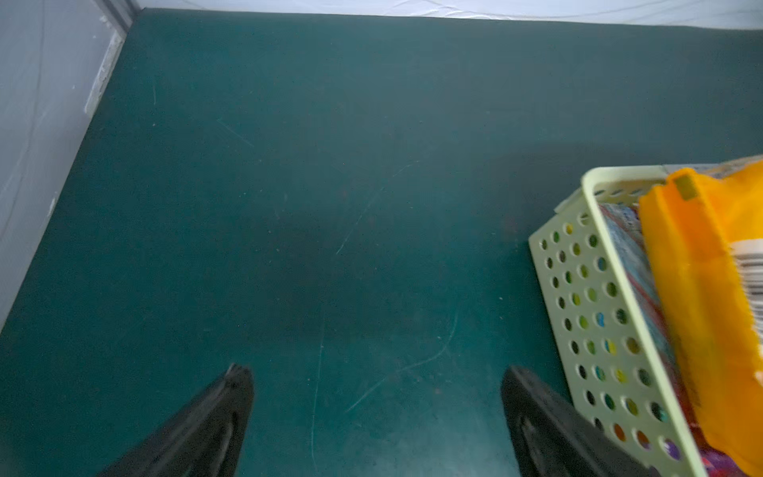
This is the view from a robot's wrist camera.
TCP correction for the yellow bag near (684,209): right: 16.7 centimetres; up: 3.2 centimetres
the basket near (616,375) offset from fingertips along pointing direction: 4.2 centimetres
the basket horizontal side vs hand: right
